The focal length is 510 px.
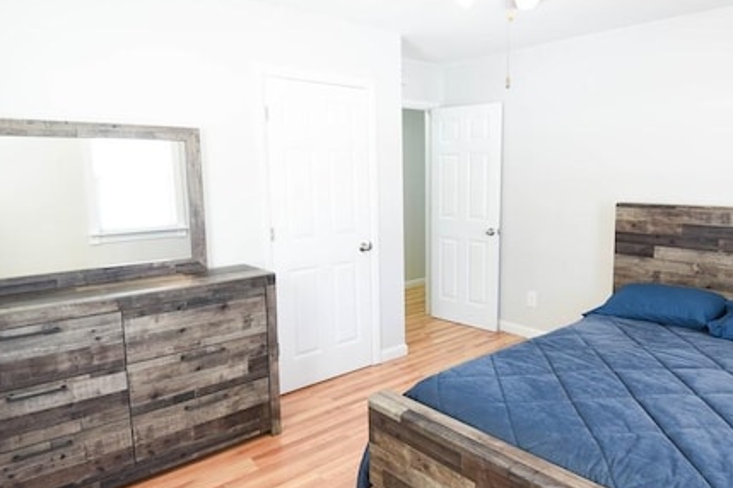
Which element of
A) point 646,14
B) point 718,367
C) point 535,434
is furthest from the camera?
point 646,14

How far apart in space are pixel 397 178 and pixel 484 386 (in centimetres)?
204

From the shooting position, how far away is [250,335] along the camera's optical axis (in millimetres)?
2770

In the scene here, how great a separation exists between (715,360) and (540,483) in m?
1.27

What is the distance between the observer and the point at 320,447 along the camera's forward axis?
9.06 ft

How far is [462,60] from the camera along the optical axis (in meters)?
4.46

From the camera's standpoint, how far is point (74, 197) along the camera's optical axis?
8.63ft

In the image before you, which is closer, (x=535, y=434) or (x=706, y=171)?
(x=535, y=434)

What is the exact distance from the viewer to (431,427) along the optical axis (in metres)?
1.92

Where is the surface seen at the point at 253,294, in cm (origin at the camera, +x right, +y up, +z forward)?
(-57, -26, 276)

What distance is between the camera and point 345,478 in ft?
8.12

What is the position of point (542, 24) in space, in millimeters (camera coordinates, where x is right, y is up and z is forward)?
(1185, 1470, 3298)

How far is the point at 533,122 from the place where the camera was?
3992mm

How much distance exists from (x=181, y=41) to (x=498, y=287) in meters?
3.01

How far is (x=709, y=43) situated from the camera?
294 centimetres

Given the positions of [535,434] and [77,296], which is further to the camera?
[77,296]

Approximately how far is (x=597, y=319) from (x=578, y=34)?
2.08 metres

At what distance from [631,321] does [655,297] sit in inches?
8.1

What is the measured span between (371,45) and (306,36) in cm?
49

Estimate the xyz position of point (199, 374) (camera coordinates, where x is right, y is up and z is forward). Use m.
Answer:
(-0.81, -0.64, 2.63)

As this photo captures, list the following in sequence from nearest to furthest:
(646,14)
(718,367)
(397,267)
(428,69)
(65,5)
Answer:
(718,367) → (65,5) → (646,14) → (397,267) → (428,69)

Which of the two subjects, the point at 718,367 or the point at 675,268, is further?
the point at 675,268

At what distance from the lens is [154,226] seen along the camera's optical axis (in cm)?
284
